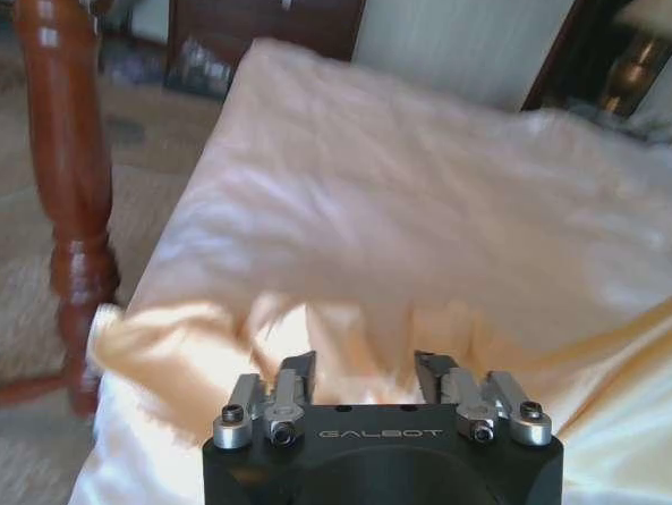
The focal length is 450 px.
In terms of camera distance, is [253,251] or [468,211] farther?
[468,211]

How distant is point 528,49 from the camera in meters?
3.51

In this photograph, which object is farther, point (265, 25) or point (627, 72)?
point (265, 25)

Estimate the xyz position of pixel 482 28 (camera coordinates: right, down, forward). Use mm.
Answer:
(1116, -1703, 3402)

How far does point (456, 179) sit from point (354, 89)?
22.54 inches

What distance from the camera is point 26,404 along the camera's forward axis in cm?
98.9

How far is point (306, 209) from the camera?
0.73 meters

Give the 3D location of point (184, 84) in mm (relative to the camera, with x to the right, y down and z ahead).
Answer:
(-919, -1017, 2733)

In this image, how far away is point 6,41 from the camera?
2.63 meters

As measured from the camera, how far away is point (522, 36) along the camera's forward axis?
344.9 cm

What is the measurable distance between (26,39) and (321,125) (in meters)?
0.64

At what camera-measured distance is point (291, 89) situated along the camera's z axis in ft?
4.04

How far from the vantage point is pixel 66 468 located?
2.964 feet

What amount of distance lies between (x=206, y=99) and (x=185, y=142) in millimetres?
653

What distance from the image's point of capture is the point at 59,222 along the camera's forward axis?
64.4 cm

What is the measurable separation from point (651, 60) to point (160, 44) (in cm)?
311.4

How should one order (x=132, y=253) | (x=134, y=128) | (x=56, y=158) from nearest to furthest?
(x=56, y=158) < (x=132, y=253) < (x=134, y=128)

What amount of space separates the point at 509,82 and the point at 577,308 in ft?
11.26

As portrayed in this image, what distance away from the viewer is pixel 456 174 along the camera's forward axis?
1.04m

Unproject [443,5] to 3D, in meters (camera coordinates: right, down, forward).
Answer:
(0.792, -1.816, 3.287)

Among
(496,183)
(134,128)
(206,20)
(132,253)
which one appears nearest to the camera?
(496,183)

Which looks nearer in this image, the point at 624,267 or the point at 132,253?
the point at 624,267

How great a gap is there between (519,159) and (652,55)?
1.65 m
